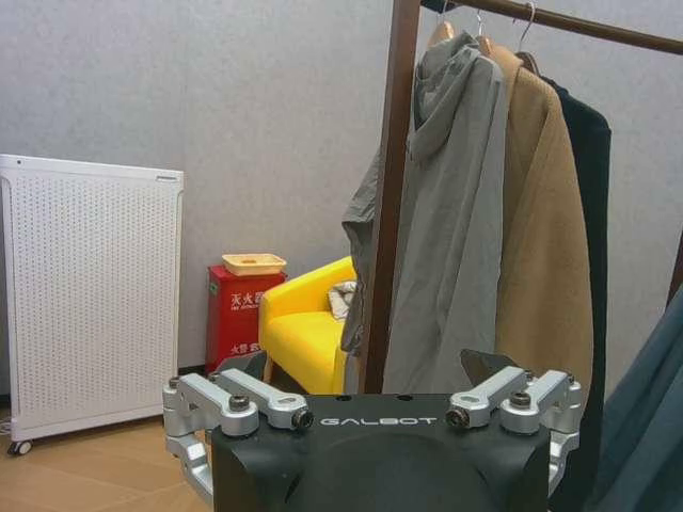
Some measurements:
[INFO] point <319, 351> depth value: 1.77m
[INFO] measured depth of point <527, 318>: 0.58m
[INFO] point <16, 424> to point <305, 324> straight line: 1.15m
[INFO] d(point <527, 318>, point <339, 318>): 1.57m
[INFO] point <305, 324> depth from viewpoint: 2.02m
[INFO] farther object (point <339, 318> | point <161, 360>): point <339, 318>
[INFO] distance between point <161, 360> and point <319, 351>: 0.66m
